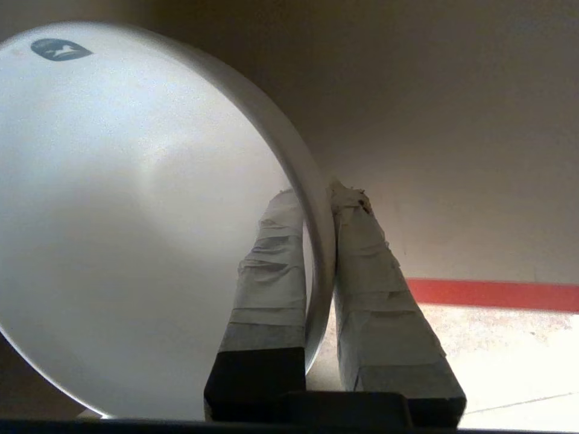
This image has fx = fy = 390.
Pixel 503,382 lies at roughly 62cm from the camera.
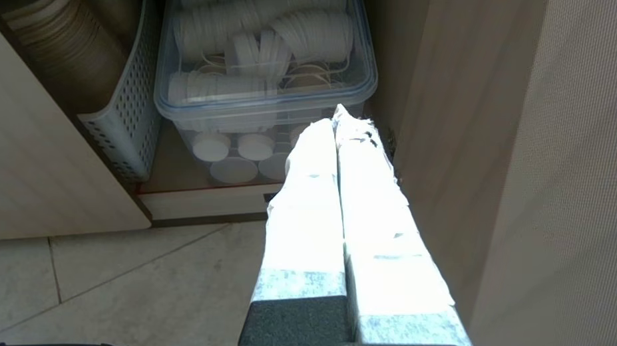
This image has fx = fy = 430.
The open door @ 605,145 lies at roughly 22cm from the camera.
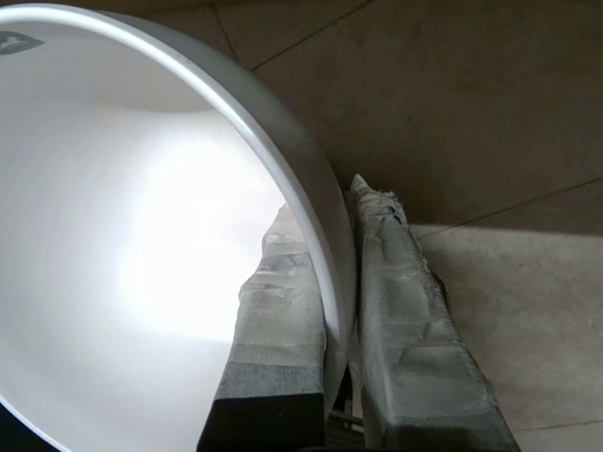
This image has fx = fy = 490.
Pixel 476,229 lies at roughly 71cm from the camera.
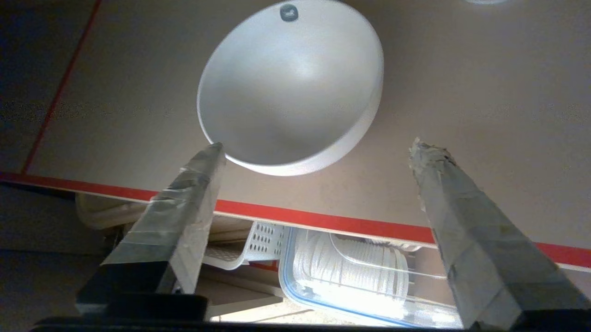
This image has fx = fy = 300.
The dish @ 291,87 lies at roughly 22cm from the camera.
